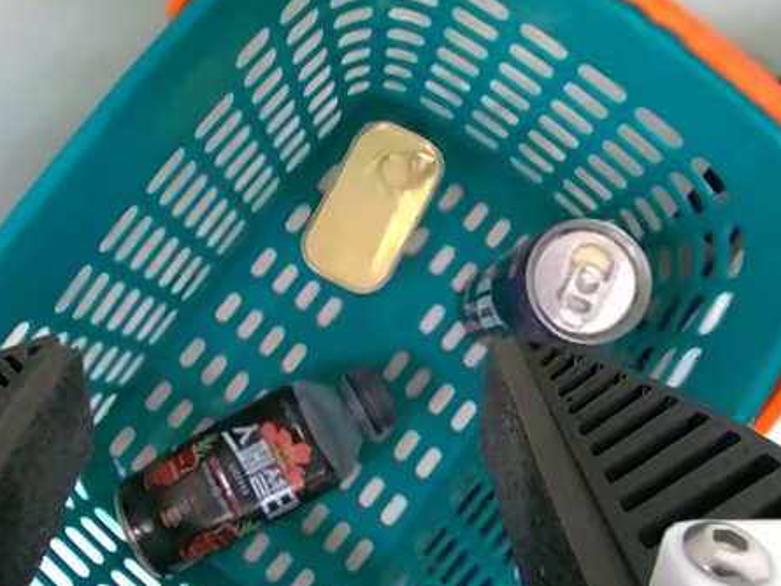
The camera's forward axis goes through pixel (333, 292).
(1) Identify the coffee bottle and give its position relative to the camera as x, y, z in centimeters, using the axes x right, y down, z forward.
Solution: -5.4, 10.2, 36.9
